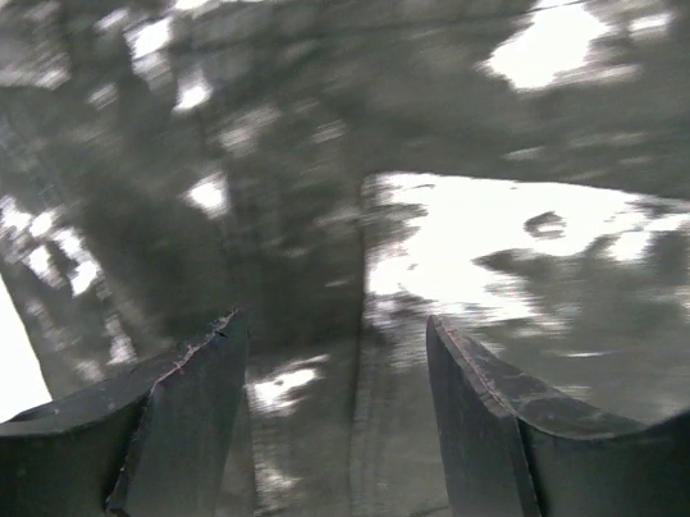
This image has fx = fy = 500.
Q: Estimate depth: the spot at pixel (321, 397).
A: 0.170 m.
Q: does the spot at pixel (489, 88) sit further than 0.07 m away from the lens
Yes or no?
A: Yes.
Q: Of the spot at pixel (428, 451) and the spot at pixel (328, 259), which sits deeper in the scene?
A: The spot at pixel (428, 451).
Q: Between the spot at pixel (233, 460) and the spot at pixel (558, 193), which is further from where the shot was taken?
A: The spot at pixel (233, 460).
